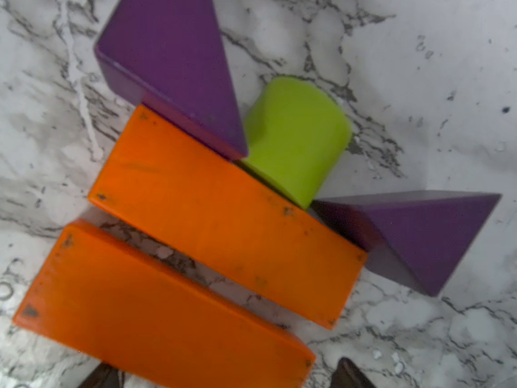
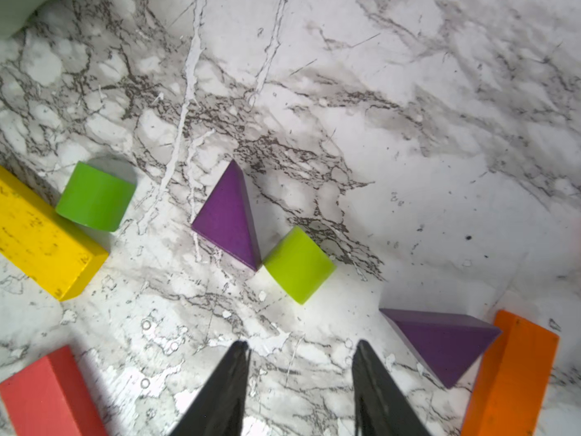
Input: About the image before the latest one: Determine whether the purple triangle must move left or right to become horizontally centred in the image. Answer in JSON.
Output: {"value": "right"}
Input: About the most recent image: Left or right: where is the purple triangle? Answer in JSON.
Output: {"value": "right"}
